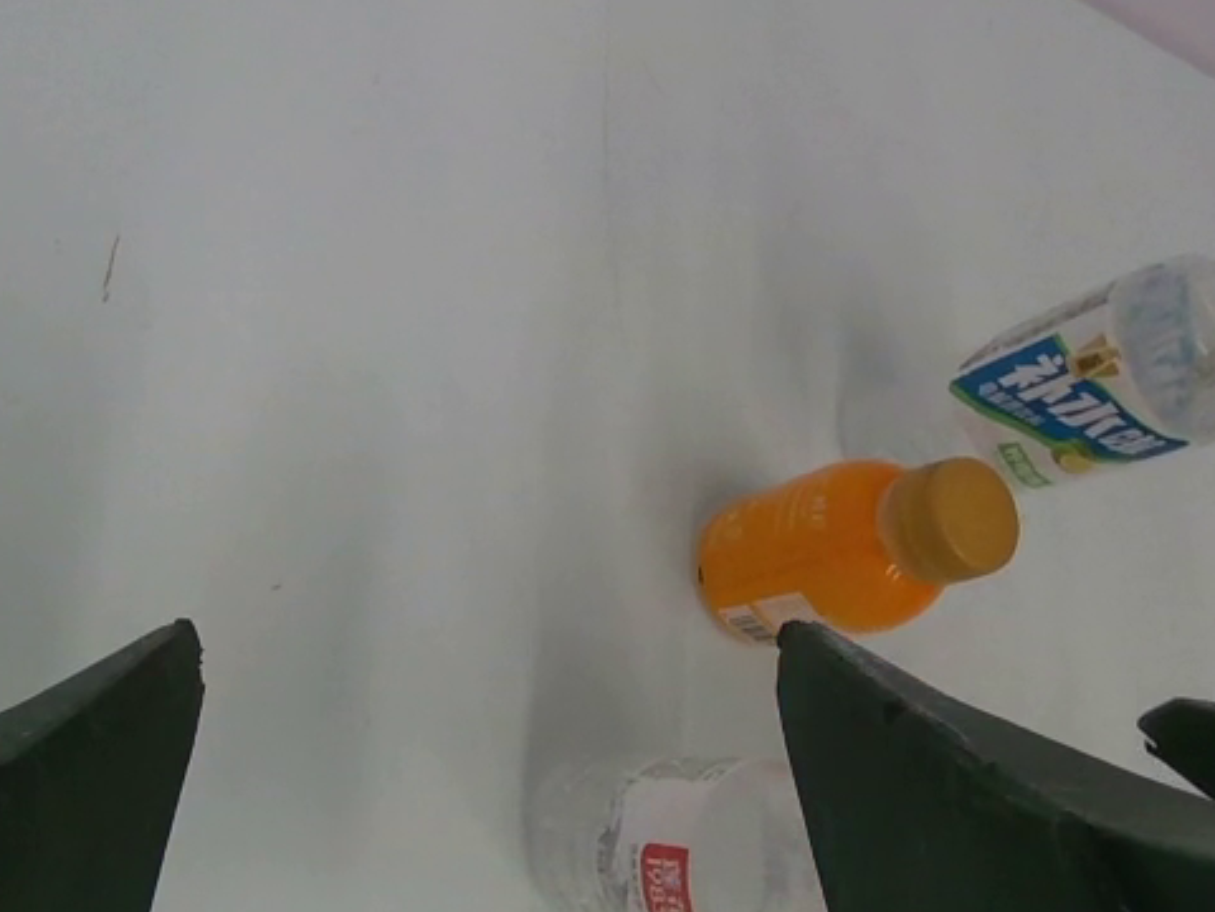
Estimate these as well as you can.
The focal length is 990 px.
Judging by the image, how wide do you think the orange bottle is, in centimeters? Use a full sentence.
=> The real width of the orange bottle is roughly 6.1 cm.
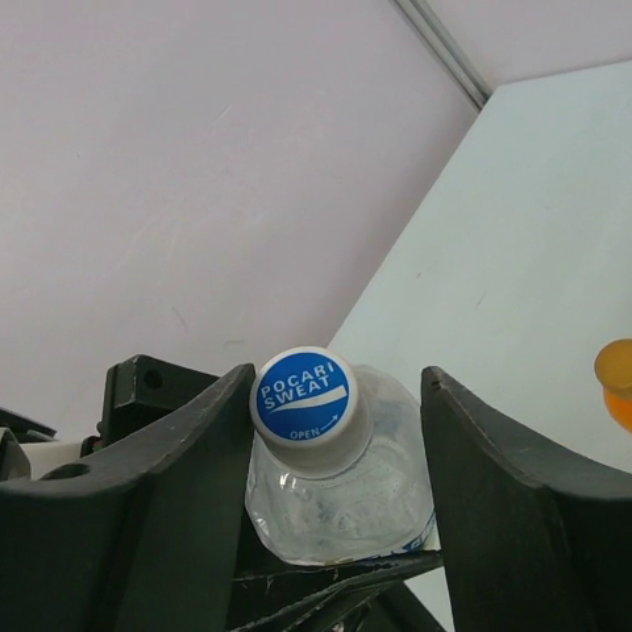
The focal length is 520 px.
Judging by the image, how wide do you think the white cap is, in centimeters? Use a full sentence.
=> The real width of the white cap is roughly 2.9 cm.
